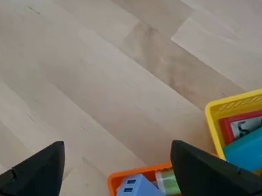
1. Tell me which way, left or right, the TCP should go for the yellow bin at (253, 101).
right
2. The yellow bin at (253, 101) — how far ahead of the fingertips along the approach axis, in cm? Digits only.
10.8
